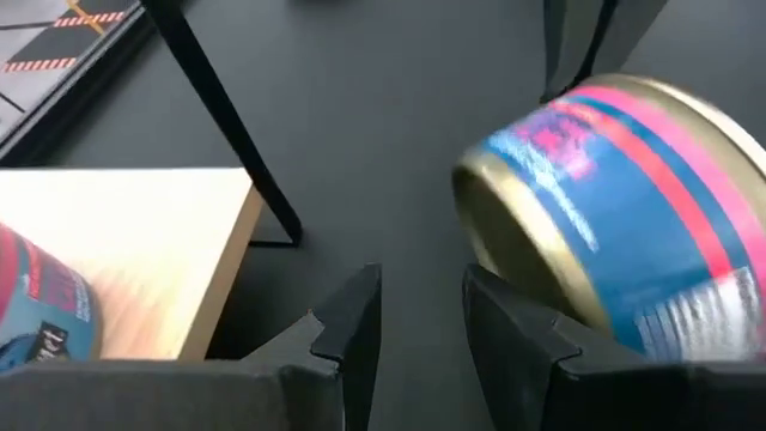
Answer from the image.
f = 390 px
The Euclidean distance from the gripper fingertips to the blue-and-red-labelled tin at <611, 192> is two inches.
